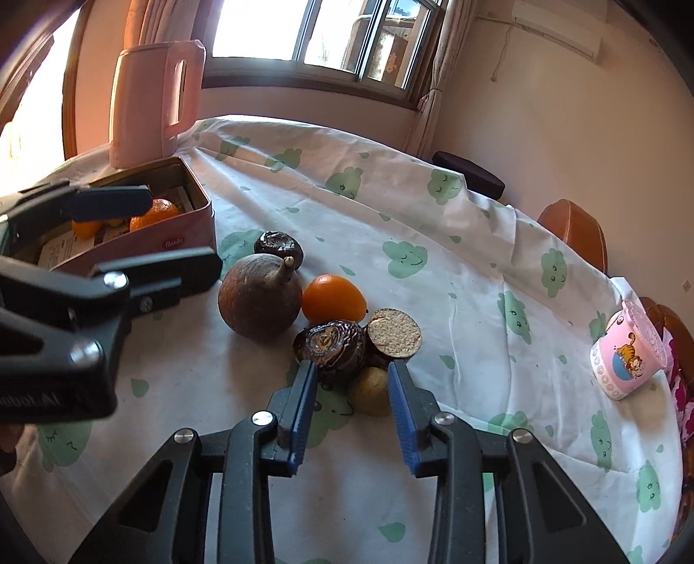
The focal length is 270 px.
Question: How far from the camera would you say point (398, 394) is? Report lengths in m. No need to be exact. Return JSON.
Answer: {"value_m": 0.09}

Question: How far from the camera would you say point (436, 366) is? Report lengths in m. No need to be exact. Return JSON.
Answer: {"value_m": 0.16}

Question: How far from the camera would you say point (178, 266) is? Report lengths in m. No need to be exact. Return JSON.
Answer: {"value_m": 0.08}

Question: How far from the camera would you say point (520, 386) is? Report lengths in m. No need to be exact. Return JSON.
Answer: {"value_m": 0.16}

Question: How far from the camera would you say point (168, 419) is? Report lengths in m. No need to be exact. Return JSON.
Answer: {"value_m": 0.10}

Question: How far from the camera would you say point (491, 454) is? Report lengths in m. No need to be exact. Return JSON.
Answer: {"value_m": 0.06}

